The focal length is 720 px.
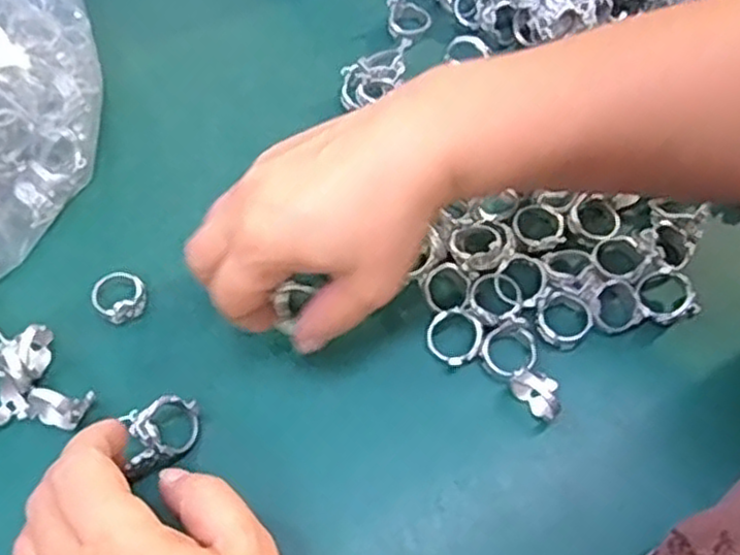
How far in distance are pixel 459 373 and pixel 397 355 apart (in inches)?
1.18

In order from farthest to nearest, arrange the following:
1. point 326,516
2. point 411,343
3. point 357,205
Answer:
1. point 411,343
2. point 326,516
3. point 357,205

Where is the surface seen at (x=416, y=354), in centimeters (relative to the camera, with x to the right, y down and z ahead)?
(2.2, 3.6, 34.3)

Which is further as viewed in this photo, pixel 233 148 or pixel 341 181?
pixel 233 148

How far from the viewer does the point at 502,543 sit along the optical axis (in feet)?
0.994

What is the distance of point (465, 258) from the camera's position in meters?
0.355

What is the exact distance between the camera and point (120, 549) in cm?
23.0

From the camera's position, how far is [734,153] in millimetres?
275

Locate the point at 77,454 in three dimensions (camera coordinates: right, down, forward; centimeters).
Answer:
(-10.4, 6.3, 25.2)

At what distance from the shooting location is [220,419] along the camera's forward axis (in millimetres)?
325

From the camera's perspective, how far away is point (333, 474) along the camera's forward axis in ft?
1.034

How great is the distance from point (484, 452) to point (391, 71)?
0.223 metres

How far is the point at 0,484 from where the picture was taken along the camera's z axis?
1.024ft

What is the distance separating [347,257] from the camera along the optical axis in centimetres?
27.5

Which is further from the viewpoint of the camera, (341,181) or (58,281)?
(58,281)

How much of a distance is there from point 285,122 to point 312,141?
0.132m

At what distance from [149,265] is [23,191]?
0.074 metres

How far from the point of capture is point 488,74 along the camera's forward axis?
27.6cm

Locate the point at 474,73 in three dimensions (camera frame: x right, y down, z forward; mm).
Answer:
(40, -78, 278)

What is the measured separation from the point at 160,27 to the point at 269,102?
96 mm

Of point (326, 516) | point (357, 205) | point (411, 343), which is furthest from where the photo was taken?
point (411, 343)

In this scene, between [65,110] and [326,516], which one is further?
[65,110]

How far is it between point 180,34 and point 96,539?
12.69 inches
